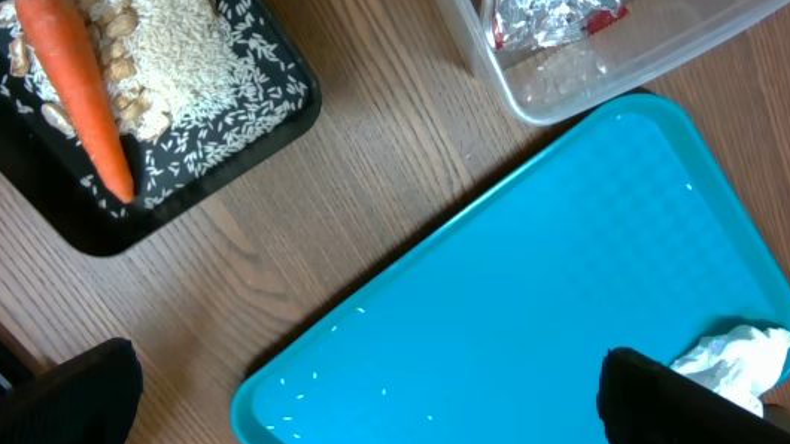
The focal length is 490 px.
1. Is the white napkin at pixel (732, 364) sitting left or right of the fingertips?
The white napkin at pixel (732, 364)? right.
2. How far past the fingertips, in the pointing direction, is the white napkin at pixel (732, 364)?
21.1 cm along the approach axis.
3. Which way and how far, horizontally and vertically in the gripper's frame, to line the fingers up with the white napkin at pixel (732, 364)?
It's 28.6 cm to the right and 21.5 cm down in the gripper's frame.
